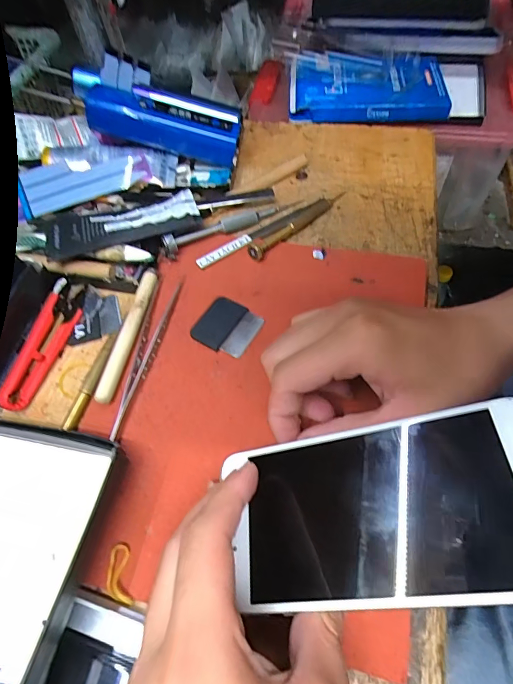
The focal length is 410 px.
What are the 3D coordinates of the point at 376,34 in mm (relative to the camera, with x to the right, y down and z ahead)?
(130, -334, 440)

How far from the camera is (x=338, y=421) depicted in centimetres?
22.0

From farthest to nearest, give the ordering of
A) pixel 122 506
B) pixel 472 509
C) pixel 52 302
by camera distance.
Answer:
pixel 52 302 > pixel 122 506 > pixel 472 509

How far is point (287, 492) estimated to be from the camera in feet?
0.76

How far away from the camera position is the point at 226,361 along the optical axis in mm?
275

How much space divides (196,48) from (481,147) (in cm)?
45.2

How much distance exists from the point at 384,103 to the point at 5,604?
1.598ft

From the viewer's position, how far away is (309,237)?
33.3cm

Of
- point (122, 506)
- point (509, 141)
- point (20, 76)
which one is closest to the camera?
point (122, 506)

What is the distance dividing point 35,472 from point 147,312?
125mm

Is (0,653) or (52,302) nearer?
(0,653)

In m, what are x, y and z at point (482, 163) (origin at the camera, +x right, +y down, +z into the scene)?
(0.255, -0.201, 0.460)

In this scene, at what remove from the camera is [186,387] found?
268mm

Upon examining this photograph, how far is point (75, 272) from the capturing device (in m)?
0.31

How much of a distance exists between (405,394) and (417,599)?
0.09 meters

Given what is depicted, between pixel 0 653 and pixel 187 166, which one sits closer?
pixel 0 653

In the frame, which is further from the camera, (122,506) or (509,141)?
(509,141)

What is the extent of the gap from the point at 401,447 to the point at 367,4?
49.4cm

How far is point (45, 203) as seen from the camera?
34.1 centimetres

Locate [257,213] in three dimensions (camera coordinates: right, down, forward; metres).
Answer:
(0.000, -0.107, 0.338)

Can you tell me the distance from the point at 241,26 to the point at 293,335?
1.777 feet

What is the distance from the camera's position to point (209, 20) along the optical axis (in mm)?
671

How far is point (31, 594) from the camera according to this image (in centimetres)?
18.6
